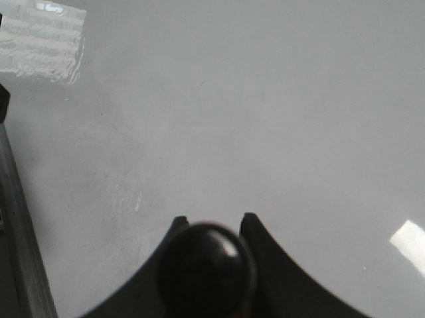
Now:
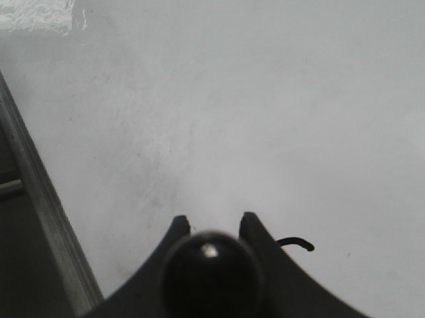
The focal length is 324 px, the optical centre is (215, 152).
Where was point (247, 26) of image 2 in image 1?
[222, 164]
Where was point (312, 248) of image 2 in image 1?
out of view
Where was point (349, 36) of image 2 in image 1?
[292, 189]
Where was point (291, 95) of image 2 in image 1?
hidden
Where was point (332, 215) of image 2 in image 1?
out of view
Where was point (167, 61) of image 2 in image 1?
[158, 178]
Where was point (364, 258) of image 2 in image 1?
out of view
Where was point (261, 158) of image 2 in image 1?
hidden
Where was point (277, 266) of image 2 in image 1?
on the gripper
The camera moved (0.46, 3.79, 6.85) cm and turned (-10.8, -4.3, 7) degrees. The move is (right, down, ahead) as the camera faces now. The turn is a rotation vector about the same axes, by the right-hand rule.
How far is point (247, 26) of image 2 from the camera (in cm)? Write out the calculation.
Same point in image 1: (222, 164)
Lens distortion: small
With the camera's turn undone = (222, 164) rotated by (10.8, 4.3, -7) degrees = (244, 100)
Disparity in y = 100 - 26 = 74 px
Pixels from centre = 100 - 152 = -52 px
Depth = (focal length * move down - pixels from centre * move ahead) / disparity = (324 * 3.79 - (-52) * 6.85) / 74 = (1227.96 - (-356.2)) / 74 = 1584.16 / 74 = 21.4 cm
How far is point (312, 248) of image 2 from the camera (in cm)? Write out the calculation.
Same point in image 1: out of view, so can't triangulate
Estimated depth ≈ 16.1 cm
